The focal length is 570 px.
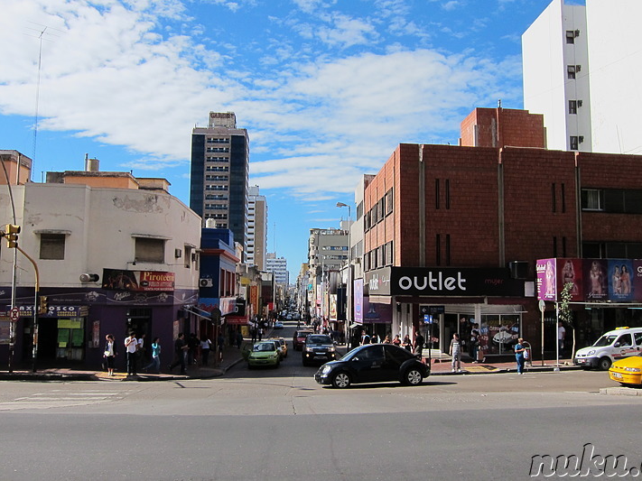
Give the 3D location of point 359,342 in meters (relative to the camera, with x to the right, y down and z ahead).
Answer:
(2.69, 7.05, 39.02)

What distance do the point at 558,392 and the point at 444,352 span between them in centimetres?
1376

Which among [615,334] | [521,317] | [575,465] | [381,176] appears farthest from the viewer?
[381,176]

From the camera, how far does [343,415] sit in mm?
12501

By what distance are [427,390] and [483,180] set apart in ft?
54.0

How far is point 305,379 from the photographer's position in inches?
916

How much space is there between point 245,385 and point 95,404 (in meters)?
6.09

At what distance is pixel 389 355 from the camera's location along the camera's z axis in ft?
64.8

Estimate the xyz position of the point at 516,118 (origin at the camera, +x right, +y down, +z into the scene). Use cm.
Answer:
(1356, -843, 3888)

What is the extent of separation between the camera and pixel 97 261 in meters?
26.4

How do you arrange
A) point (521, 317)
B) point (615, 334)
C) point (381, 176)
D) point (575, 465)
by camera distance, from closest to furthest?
point (575, 465), point (615, 334), point (521, 317), point (381, 176)

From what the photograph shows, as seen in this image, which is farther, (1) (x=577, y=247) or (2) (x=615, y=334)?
(1) (x=577, y=247)

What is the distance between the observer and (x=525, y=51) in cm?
5495

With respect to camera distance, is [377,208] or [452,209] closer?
[452,209]

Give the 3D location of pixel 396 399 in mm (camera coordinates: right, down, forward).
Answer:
(2136, 4468, 15869)

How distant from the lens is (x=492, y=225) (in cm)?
3125

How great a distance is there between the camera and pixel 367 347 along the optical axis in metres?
19.9

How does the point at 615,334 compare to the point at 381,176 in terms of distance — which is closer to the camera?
the point at 615,334

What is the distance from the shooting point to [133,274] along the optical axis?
87.1 feet

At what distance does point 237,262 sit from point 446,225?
2377 centimetres

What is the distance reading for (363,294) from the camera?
40.8 m

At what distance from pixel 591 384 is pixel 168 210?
20229 mm

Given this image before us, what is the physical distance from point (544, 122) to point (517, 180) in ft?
76.4
